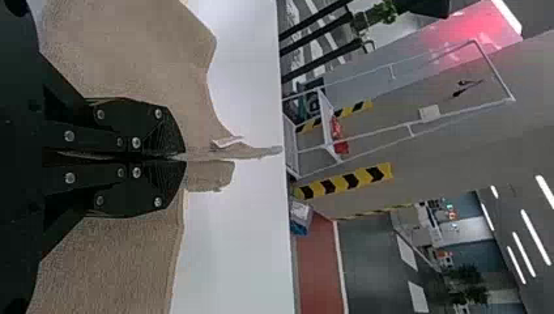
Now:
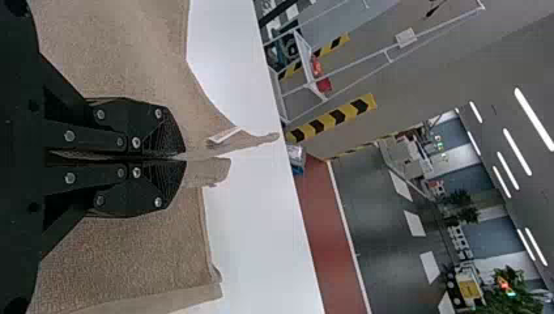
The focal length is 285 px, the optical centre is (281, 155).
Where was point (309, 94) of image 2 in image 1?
[324, 154]
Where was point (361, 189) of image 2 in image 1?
[365, 253]
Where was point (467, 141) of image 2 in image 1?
[480, 214]
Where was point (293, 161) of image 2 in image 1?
[297, 220]
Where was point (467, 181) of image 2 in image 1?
[477, 256]
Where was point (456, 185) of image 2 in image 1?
[466, 259]
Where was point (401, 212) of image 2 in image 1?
[405, 283]
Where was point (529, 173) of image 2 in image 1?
[548, 262]
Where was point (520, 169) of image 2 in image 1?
[538, 255]
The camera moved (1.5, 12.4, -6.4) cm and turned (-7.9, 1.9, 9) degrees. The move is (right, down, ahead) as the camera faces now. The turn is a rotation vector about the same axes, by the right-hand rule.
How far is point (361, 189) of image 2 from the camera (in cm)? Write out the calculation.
Match in image 1: (365, 253)
Lens distortion: small
With the camera's turn undone = (365, 253) rotated by (7.9, -1.9, -9) degrees = (363, 197)
Parallax in y = 197 − 189 = 8 px, too small to triangulate
Estimated depth ≈ 397.4 cm
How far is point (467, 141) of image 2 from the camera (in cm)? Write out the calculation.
Match in image 1: (480, 214)
Lens distortion: small
With the camera's turn undone = (480, 214) rotated by (7.9, -1.9, -9) degrees = (468, 143)
Parallax in y = 143 − 141 = 2 px, too small to triangulate
Estimated depth ≈ 1156.5 cm
